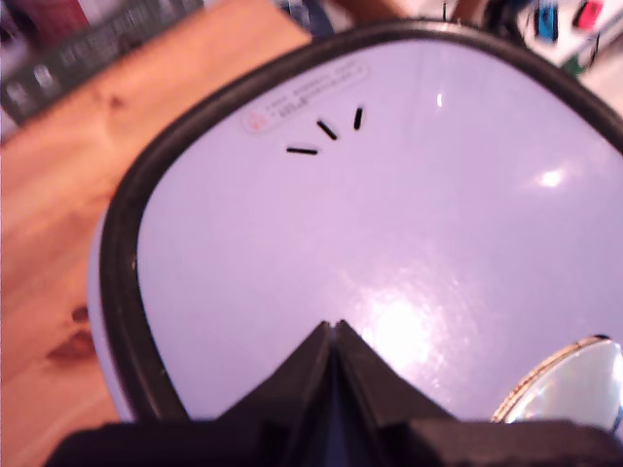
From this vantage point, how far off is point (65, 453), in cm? About 5.5 cm
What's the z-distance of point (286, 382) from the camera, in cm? About 9.3 cm
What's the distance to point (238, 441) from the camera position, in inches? About 2.2 in
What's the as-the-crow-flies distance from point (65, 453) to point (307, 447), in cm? About 4.6 cm
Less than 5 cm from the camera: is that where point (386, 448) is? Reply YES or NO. NO
